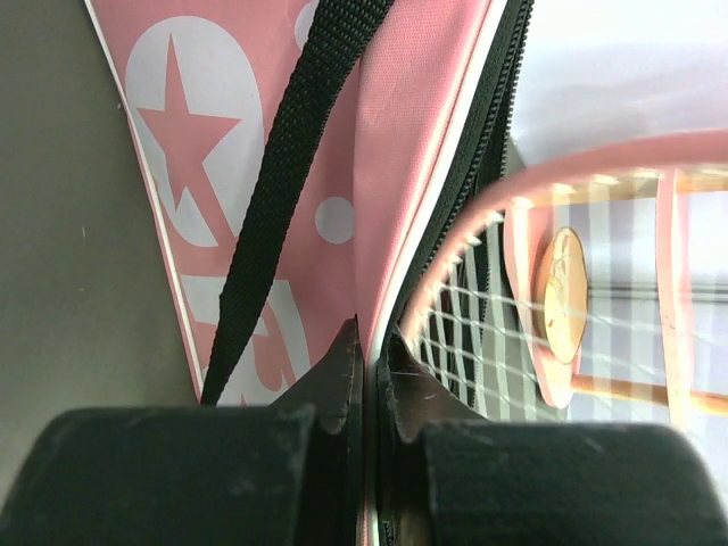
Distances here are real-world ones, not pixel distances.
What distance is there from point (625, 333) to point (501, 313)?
1.483 ft

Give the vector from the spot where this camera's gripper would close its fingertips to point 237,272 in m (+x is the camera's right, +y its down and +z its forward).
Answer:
(-0.047, -0.020, 0.004)

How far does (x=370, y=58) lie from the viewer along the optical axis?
107 millimetres

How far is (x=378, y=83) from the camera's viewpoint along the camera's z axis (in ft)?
0.348

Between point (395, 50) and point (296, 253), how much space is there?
0.071m

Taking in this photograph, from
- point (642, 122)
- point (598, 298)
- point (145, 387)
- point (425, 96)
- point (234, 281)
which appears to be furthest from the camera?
point (598, 298)

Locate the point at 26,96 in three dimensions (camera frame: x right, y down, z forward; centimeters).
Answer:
(-15.4, -8.0, 19.7)

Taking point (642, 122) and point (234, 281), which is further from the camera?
point (642, 122)

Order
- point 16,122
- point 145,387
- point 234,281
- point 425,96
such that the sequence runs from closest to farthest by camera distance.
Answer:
point 425,96
point 234,281
point 16,122
point 145,387

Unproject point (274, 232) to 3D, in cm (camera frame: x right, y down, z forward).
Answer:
(-3.1, -1.3, 14.3)

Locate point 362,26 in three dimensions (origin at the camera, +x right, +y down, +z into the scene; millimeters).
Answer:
(-2, -60, 107)

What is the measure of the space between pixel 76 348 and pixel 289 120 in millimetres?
168

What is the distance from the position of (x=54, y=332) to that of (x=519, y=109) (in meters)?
0.600

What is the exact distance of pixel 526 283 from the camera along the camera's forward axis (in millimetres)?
582

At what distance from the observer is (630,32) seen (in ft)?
1.567

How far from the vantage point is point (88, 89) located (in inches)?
8.48

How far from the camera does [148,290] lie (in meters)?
0.240

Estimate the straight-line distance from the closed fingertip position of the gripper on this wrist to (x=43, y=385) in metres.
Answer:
0.164

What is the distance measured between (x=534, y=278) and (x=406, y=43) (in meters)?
0.539

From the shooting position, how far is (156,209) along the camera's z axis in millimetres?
237

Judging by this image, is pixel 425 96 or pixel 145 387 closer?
pixel 425 96

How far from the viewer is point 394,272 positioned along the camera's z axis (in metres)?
0.102

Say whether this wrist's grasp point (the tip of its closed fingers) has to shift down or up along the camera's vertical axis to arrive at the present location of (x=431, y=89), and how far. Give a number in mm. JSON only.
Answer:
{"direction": "up", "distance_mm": 60}

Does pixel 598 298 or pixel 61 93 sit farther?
pixel 598 298

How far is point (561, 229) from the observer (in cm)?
62.8

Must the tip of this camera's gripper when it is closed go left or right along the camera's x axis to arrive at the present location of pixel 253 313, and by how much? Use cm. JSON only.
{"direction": "left", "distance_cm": 4.3}

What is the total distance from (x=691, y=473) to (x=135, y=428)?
40mm
